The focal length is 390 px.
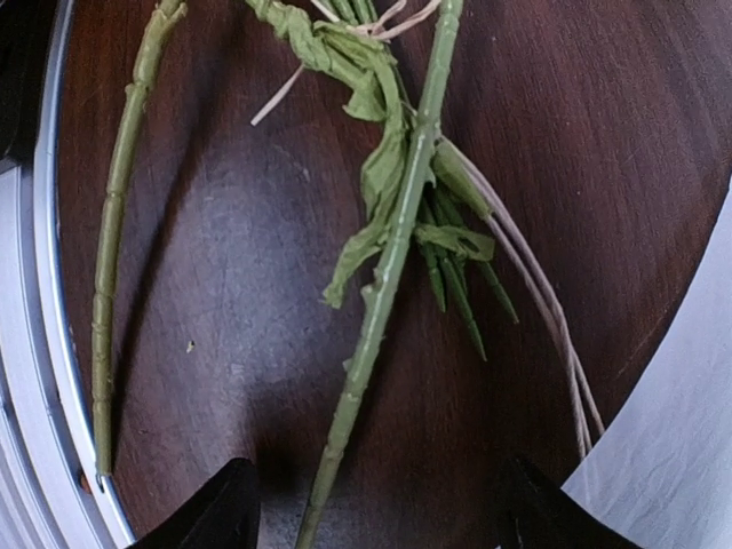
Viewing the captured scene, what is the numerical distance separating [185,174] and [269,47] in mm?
45

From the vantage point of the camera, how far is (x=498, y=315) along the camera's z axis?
0.101 meters

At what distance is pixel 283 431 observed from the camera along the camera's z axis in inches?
3.91

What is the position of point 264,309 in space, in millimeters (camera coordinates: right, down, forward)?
(-28, 10, 99)

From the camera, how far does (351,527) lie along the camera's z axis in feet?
0.327

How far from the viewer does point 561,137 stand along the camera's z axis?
0.102 metres

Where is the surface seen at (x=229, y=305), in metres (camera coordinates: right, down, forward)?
(-0.038, 0.009, 0.099)

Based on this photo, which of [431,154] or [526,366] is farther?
[526,366]

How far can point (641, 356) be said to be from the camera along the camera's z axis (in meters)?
0.103

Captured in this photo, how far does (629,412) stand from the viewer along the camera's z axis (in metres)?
0.101

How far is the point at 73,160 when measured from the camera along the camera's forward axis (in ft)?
0.319

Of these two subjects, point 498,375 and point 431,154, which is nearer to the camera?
point 431,154

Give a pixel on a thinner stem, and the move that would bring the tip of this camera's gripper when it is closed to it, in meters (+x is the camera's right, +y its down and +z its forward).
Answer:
(114, 252), offset (-0.066, -0.060, -0.010)

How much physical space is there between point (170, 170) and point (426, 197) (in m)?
0.072

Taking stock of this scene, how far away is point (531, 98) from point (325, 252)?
7.6cm

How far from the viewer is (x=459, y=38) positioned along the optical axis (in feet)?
0.331
